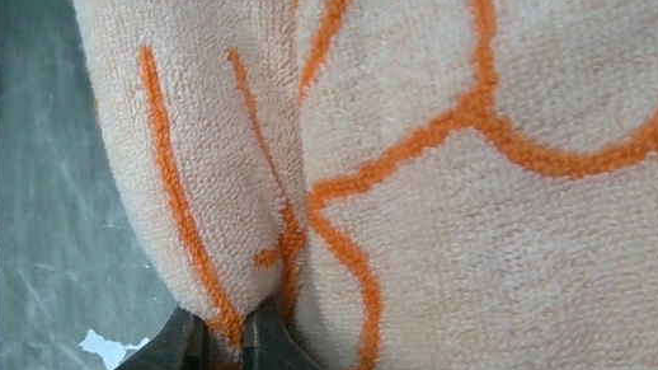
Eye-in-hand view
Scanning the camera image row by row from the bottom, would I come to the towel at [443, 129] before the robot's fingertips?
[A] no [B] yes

[A]

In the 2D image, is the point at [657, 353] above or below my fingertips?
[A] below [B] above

[A]

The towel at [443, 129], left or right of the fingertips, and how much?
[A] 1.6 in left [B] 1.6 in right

[B]

